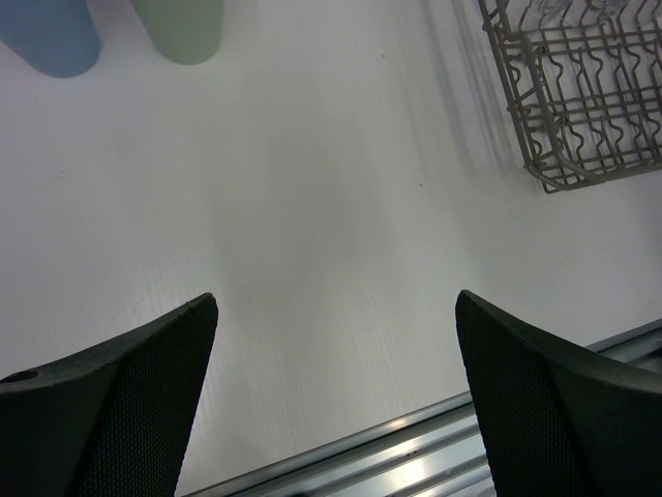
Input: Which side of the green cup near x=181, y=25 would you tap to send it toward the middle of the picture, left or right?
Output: Left.
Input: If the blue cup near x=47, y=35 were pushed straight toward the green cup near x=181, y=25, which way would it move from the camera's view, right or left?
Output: Right.
